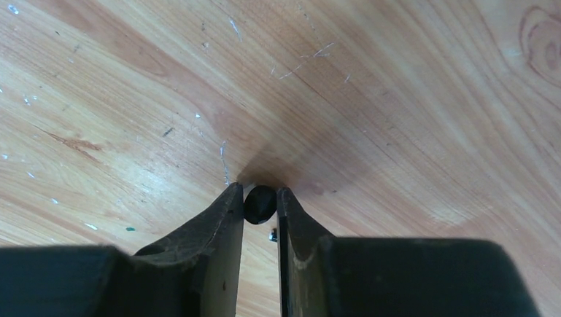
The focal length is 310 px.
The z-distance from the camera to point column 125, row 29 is 10.2 cm.
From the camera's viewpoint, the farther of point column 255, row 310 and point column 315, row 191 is point column 255, row 310.
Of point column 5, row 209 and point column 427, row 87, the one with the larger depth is point column 5, row 209.
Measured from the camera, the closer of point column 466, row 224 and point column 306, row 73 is point column 306, row 73.
